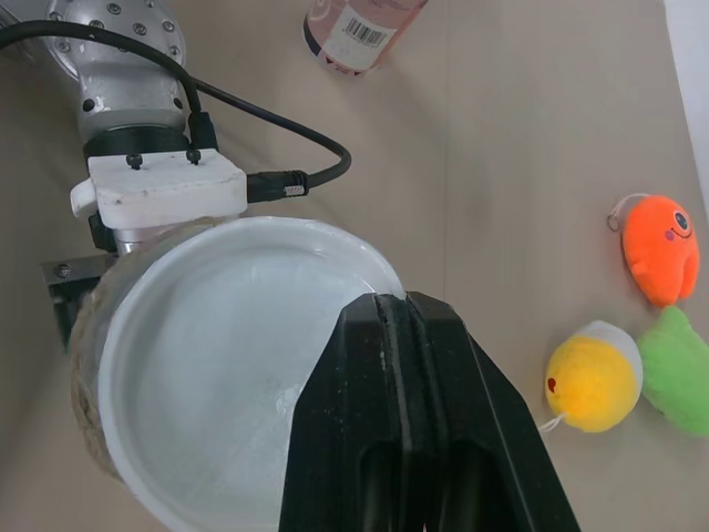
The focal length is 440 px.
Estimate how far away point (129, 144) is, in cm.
19.6
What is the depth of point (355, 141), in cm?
30.5
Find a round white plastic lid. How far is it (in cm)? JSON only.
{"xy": [219, 333], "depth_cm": 10.0}
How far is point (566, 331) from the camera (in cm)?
35.5
